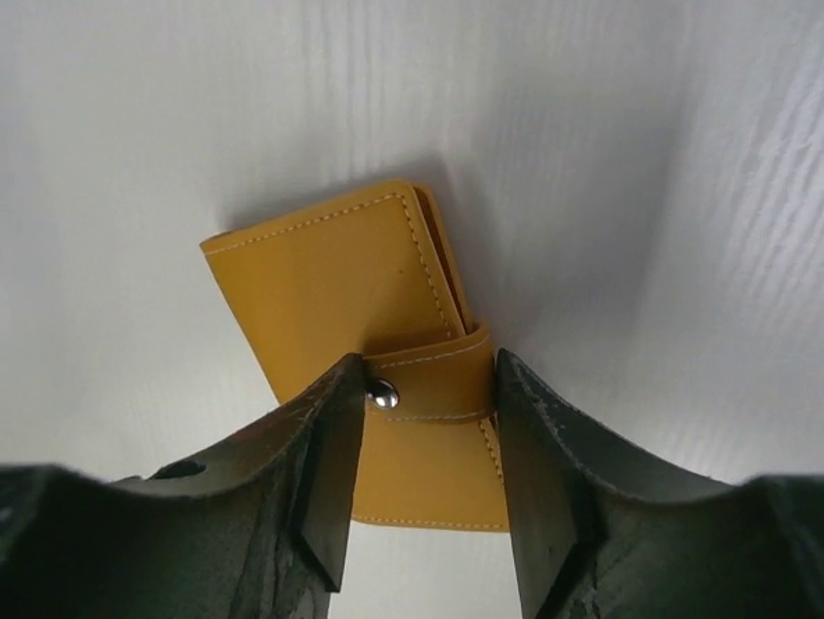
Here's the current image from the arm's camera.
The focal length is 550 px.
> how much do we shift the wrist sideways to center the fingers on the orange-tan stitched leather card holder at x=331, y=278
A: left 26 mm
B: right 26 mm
A
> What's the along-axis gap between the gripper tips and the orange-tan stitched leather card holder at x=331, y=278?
16 mm
